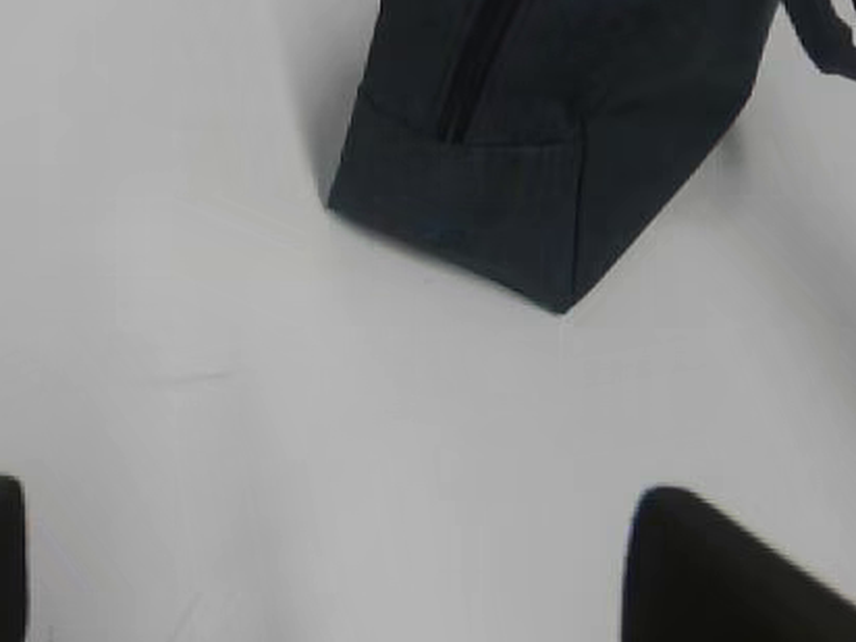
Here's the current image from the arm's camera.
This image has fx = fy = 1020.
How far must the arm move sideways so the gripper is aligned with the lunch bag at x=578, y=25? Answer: right: 8.7 cm
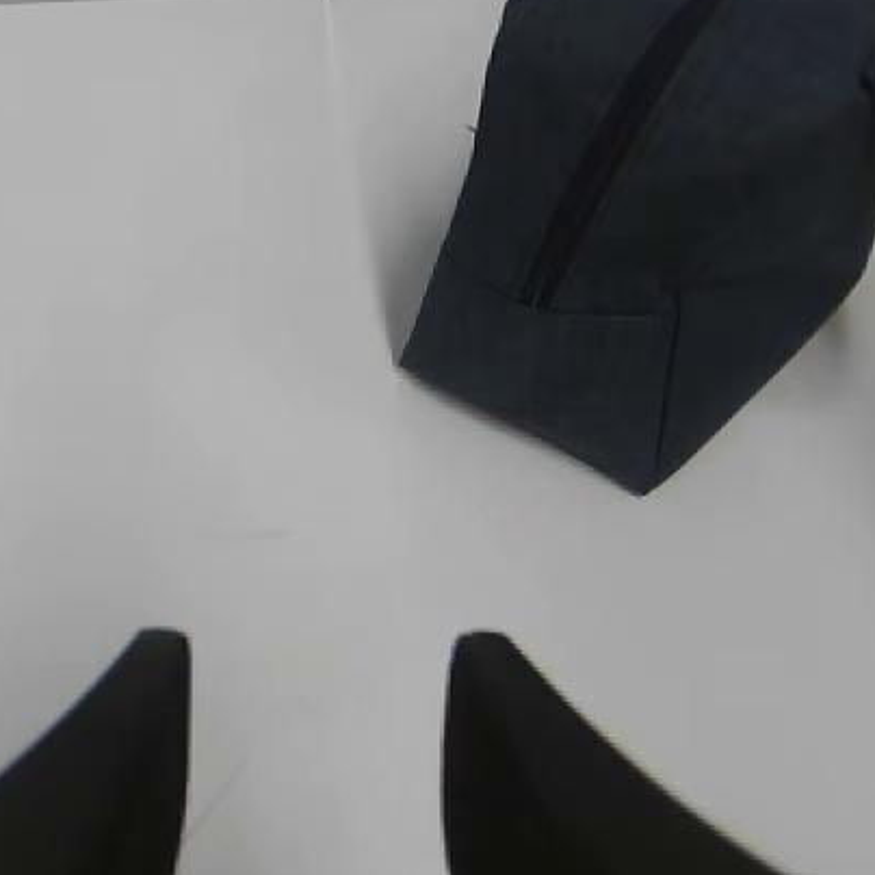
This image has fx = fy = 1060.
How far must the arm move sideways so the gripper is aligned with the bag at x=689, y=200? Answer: right: 12.2 cm
